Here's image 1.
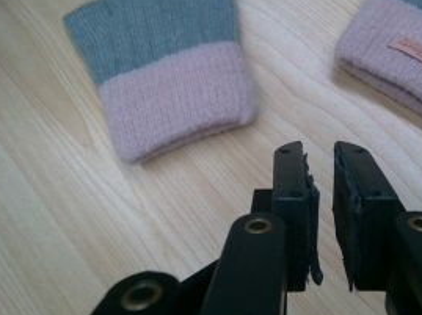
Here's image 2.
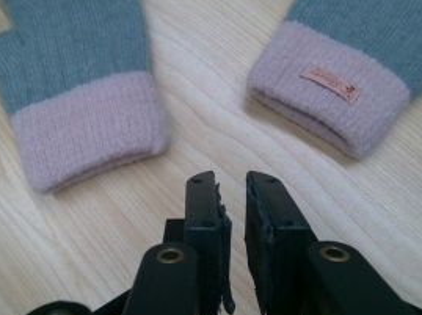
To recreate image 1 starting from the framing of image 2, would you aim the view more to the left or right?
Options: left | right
left
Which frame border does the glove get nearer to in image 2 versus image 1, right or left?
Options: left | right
left
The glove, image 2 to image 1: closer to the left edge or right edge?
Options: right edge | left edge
right edge
